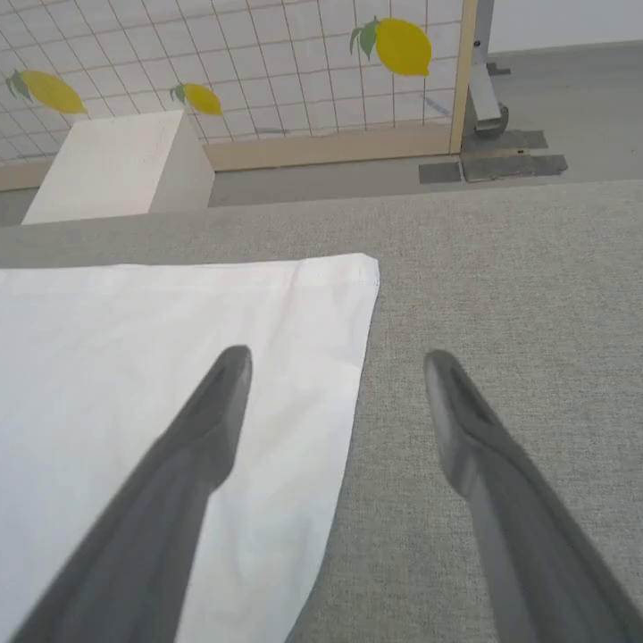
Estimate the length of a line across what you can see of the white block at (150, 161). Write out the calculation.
Physical size ≈ 27.4 cm
Endpoints: (47, 171), (207, 157)
Apparent size = √((207 − 47)² + (171 − 157)²) = 161 px
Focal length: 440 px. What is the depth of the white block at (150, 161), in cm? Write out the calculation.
Distance = focal length × physical size / apparent size = 440 × 27.4 / 161 = 74.9 cm
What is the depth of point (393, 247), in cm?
27.8
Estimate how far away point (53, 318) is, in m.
0.280
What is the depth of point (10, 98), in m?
0.771
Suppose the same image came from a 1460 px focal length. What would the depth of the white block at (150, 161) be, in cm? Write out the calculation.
Distance = focal length × physical size / apparent size = 1460 × 27.4 / 161 = 248.5 cm
